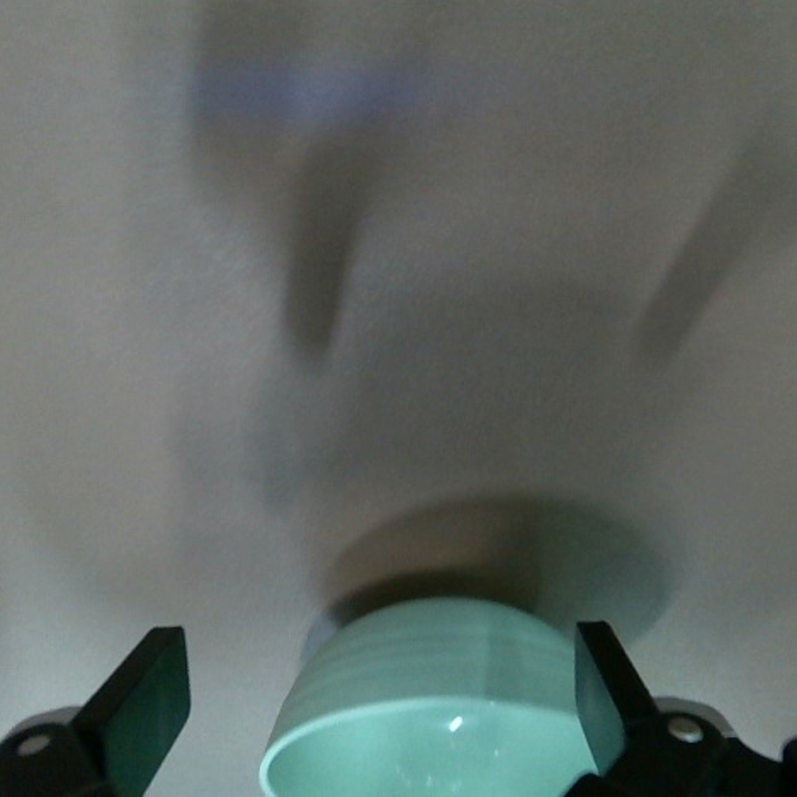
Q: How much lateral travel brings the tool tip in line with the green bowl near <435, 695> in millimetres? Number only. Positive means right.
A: 14
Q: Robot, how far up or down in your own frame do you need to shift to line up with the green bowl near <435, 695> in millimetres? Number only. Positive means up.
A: -35
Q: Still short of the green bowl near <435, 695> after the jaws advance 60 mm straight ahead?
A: nope
